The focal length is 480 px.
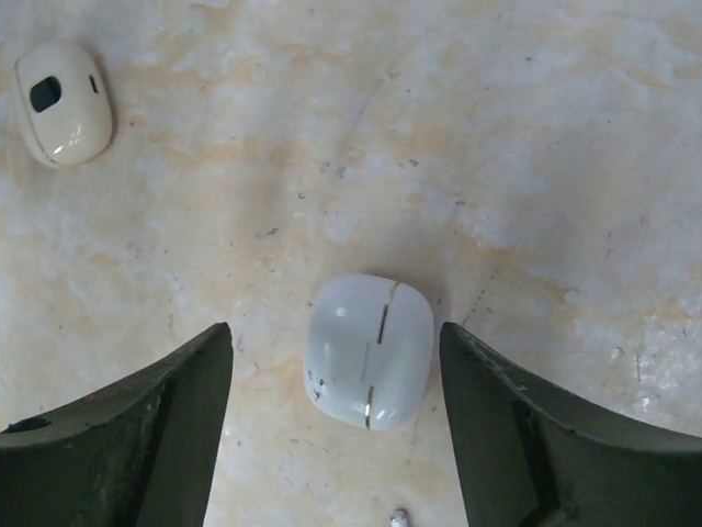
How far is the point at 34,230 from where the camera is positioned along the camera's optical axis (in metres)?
0.252

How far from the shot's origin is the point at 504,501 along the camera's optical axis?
9.0 centimetres

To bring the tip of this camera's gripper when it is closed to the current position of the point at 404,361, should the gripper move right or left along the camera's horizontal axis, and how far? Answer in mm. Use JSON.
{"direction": "right", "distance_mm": 22}

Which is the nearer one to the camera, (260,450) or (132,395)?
(132,395)

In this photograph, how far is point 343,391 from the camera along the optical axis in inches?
6.44

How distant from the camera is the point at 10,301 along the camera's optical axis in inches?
10.50

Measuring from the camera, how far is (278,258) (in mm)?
197

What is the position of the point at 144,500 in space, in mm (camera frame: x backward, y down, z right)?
(-80, 40, -35)

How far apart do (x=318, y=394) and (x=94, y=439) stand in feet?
0.364

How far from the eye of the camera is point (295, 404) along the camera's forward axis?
0.202 meters

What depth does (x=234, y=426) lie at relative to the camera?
0.707 ft

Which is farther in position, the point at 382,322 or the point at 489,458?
the point at 382,322

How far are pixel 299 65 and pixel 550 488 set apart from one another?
0.166 metres

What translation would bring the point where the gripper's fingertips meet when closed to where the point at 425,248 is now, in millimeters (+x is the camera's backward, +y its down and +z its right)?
(-24, -27, 31)

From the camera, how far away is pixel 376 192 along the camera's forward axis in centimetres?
17.8

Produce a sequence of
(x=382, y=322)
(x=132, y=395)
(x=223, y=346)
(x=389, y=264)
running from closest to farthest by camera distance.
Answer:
1. (x=132, y=395)
2. (x=223, y=346)
3. (x=382, y=322)
4. (x=389, y=264)

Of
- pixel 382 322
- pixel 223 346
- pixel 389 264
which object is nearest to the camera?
pixel 223 346

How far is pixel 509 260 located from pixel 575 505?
0.353 ft

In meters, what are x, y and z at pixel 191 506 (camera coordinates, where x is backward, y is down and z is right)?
(-0.106, 0.055, -0.036)

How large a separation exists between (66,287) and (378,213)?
17.8 centimetres

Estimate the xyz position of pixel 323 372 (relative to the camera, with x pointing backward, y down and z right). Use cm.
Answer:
(-16.6, 3.8, -1.0)

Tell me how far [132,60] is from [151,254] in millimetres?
89

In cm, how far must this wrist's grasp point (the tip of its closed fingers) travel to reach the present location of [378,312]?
1.7

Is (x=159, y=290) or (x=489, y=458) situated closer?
(x=489, y=458)

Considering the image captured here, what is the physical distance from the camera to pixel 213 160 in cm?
20.4

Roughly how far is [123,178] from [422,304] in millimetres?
156

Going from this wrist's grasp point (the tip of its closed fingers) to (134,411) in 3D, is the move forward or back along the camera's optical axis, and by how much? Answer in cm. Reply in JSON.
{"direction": "back", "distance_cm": 6.9}
